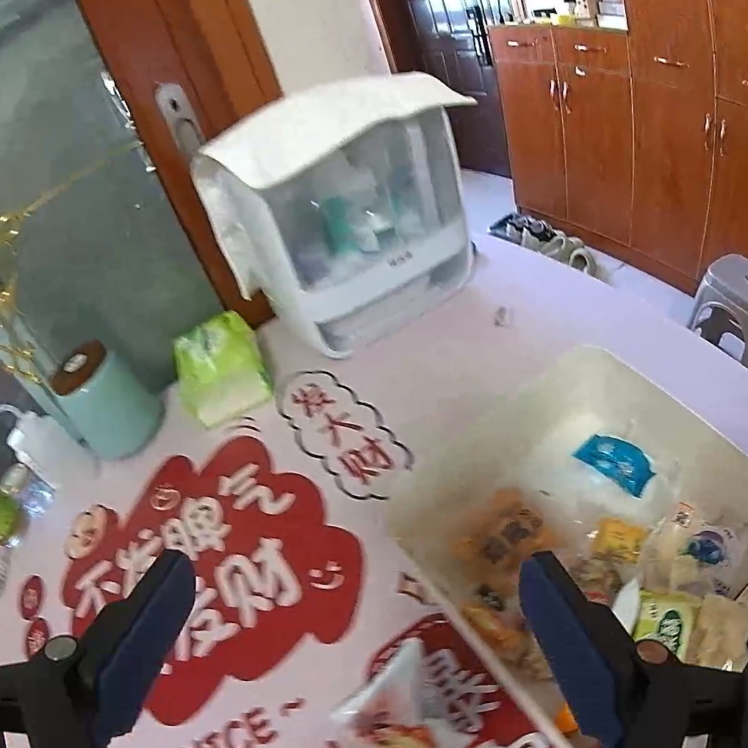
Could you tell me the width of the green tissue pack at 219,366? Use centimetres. I'd put it at 10.5 centimetres.
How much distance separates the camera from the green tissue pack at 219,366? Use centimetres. 49.8 centimetres, roughly.
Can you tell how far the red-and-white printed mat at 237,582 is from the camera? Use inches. It's 15.5 inches away.
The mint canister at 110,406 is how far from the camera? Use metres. Roughly 0.493 metres from the viewpoint.
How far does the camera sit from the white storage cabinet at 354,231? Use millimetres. Close to 457 millimetres.
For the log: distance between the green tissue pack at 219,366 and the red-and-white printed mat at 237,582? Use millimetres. 243 millimetres or so.
